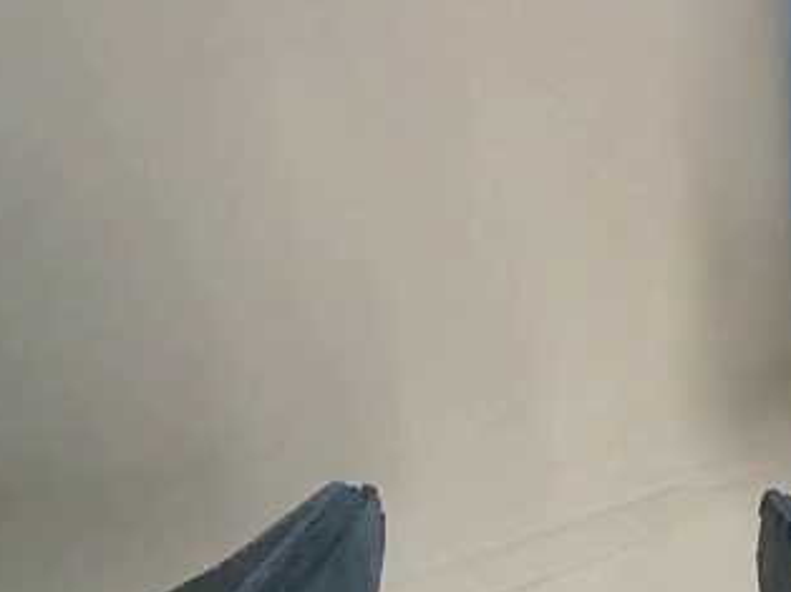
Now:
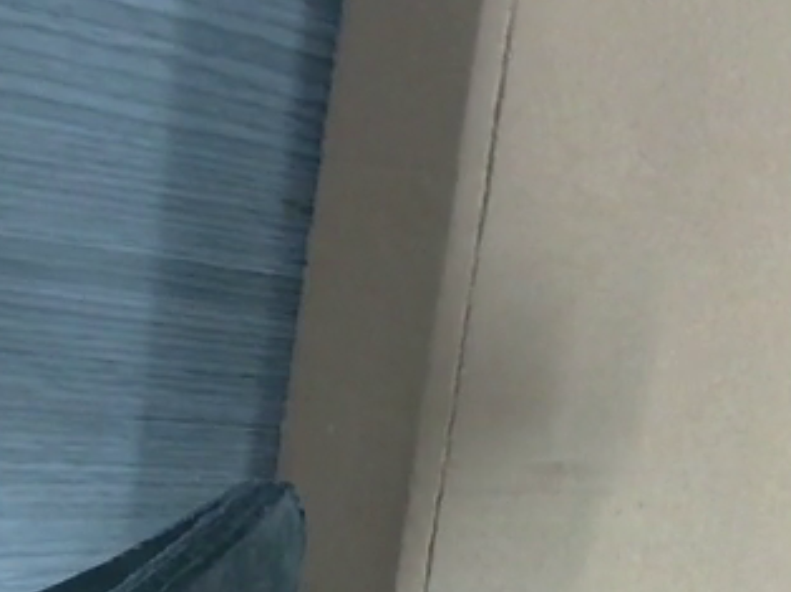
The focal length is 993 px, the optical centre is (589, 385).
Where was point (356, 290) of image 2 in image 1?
out of view
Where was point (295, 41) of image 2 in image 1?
out of view
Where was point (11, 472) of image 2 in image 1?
out of view
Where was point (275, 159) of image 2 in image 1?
out of view
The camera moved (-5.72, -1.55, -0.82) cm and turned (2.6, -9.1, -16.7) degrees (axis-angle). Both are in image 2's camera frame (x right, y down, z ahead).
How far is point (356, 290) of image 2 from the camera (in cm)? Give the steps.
In image 1: out of view, so can't triangulate
Estimated depth ~ 18.7 cm
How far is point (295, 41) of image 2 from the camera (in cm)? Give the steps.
In image 1: out of view, so can't triangulate
Estimated depth ~ 19.8 cm
